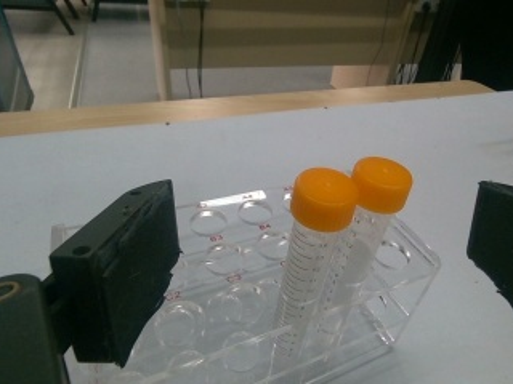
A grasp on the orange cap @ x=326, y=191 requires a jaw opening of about 0.020 m.
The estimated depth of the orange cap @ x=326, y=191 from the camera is 0.109 m.
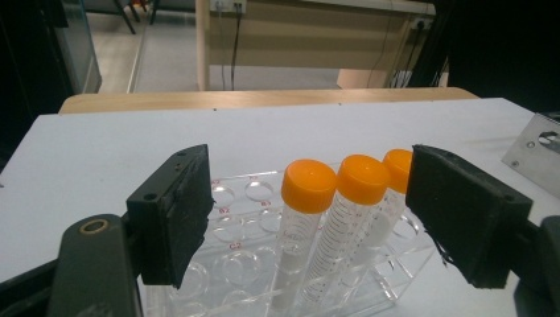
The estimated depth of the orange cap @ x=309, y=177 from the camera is 0.109 m.
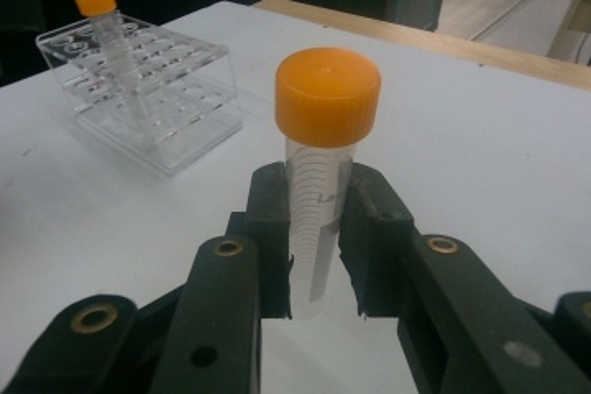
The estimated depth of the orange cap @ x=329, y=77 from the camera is 0.061 m.
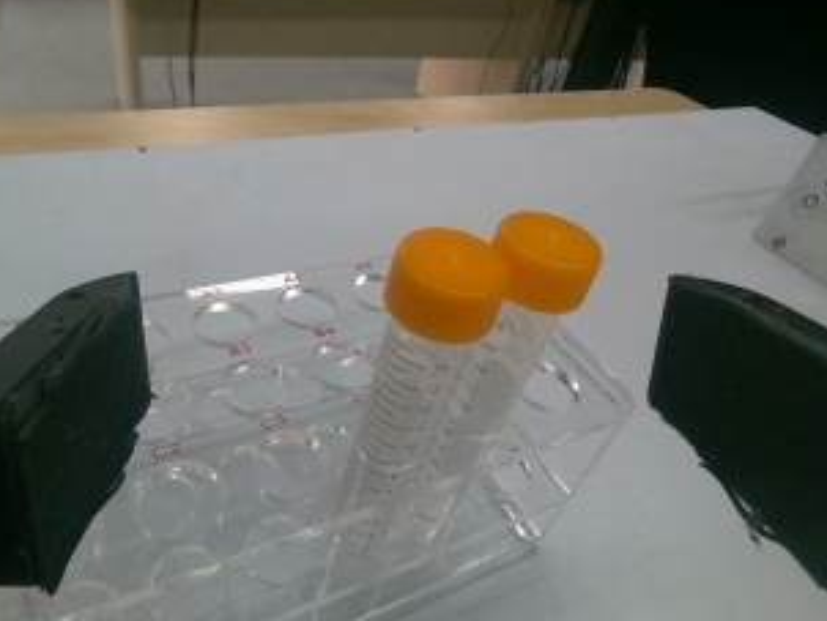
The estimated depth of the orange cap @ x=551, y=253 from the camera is 0.111 m.
